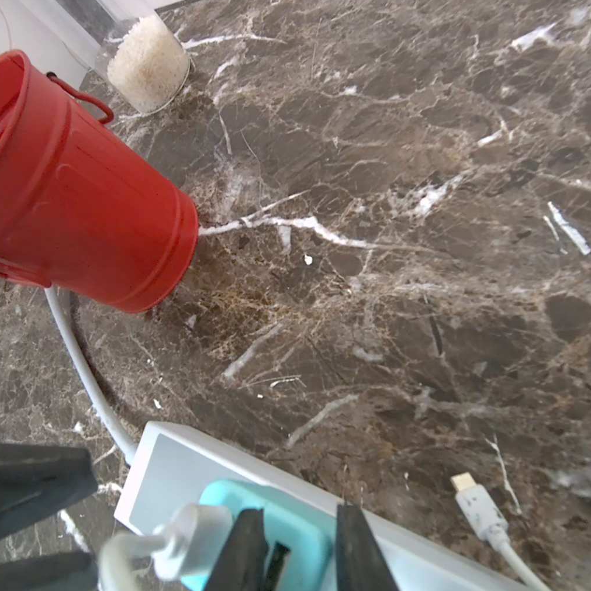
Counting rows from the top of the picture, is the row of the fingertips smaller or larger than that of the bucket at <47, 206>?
The row number is larger for the fingertips.
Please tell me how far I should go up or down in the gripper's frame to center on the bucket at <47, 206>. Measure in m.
It's 0.044m up.
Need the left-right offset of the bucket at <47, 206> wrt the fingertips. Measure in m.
My estimate is 0.123m left.
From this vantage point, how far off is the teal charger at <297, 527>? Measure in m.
Depth: 0.101m.
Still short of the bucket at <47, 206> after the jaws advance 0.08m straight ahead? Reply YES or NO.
YES
